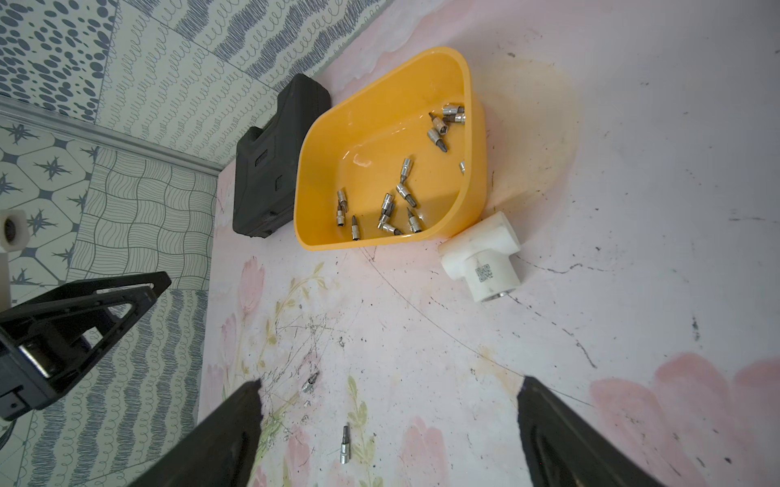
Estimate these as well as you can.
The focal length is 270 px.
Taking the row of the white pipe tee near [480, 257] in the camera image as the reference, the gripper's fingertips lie below it.
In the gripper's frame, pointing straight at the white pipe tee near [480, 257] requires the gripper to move down.
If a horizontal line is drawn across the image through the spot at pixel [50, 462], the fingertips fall above it.
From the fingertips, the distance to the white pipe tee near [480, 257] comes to 147 millimetres.
